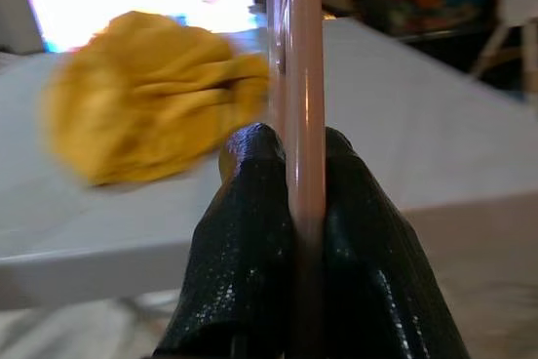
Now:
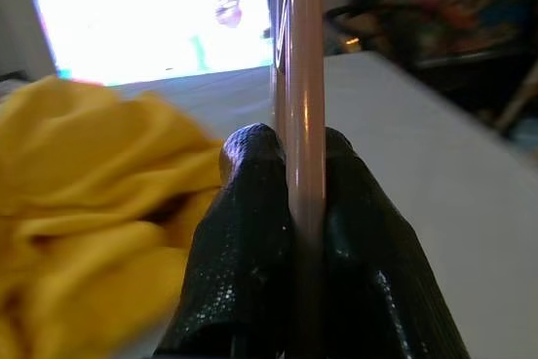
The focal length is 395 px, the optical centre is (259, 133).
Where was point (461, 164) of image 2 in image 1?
[436, 73]
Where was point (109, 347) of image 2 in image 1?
hidden
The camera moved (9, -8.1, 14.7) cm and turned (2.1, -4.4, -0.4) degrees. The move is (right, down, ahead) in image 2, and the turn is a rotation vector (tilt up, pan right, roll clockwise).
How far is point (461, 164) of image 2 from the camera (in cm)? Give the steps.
Same point in image 1: (436, 73)
Lens distortion: small
With the camera's turn undone = (436, 73) rotated by (-2.1, 4.4, 0.4) degrees = (473, 87)
Disparity in y = 87 - 164 = -77 px
Pixels from centre = 87 - 133 = -46 px
Depth = (focal length * move down - pixels from centre * move ahead) / disparity = (395 * (-8.1) - (-46) * 14.7) / (-77) = (-3199.5 - (-676.2)) / (-77) = -2523.3 / (-77) = 32.8 cm
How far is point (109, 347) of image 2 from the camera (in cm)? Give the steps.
Same point in image 1: hidden, so can't triangulate
Estimated depth ≈ 18.4 cm
